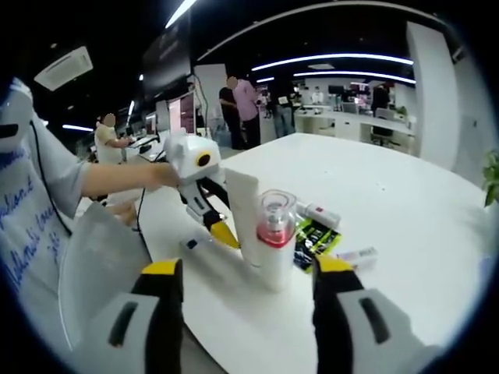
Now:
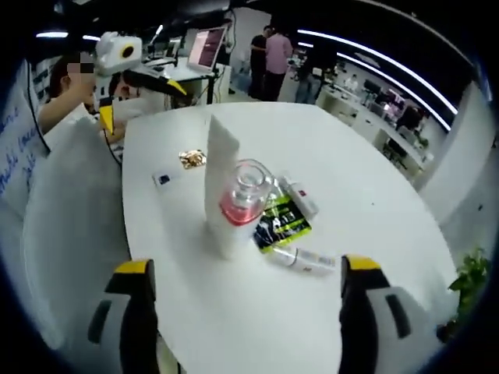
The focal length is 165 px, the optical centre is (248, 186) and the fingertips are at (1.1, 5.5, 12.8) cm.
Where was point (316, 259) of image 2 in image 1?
[357, 255]
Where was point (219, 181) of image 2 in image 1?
[250, 219]
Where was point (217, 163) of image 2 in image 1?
[243, 205]
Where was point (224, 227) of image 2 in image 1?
[266, 257]
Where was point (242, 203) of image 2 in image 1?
[276, 226]
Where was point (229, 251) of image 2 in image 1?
[277, 279]
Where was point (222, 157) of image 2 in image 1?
[247, 197]
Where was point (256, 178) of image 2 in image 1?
[281, 202]
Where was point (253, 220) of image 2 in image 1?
[290, 240]
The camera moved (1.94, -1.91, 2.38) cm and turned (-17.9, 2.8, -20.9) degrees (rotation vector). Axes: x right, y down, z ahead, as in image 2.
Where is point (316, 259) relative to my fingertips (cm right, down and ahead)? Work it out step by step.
Same point in image 1: (357, 255)
Lens distortion: too large to triangulate
Depth ≈ 23.1 cm
Right of the camera ≈ 11.1 cm
Down from the camera ≈ 11.8 cm
From the fingertips = (right, down, depth) − fingertips = (11.1, 11.8, 23.1) − (1.1, 5.5, 12.8) = (10.0, 6.3, 10.3) cm
Is that point where the fingertips would close? no
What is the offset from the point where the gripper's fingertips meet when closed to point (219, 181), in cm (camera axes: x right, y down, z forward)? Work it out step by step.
Same point in image 1: (250, 219)
Lens distortion: small
Without the rotation = (250, 219) rotated by (17.9, -2.8, 20.9) degrees = (240, 165)
Disparity in x = 240 − 219 = 21 px
Pixels from centre = 240 − 248 = -8 px
Depth = (focal length × move right − pixels from centre × move ahead) ÷ disparity = (165 × 1.94 − (-8) × 2.38) ÷ 21 = (320.1 − (-19.04)) ÷ 21 = 339.14 ÷ 21 = 16.1 cm
Right of the camera = (x − centre x) × depth ÷ focal length = (219 − 248) × 16.1 ÷ 165 = -2.8 cm
Down from the camera = (y − centre y) × depth ÷ focal length = (181 − 186) × 16.1 ÷ 165 = -0.5 cm
From the fingertips = (right, down, depth) − fingertips = (-2.8, -0.5, 16.1) − (1.1, 5.5, 12.8) = (-3.9, -6.0, 3.3) cm
Is that point where the fingertips would close? no
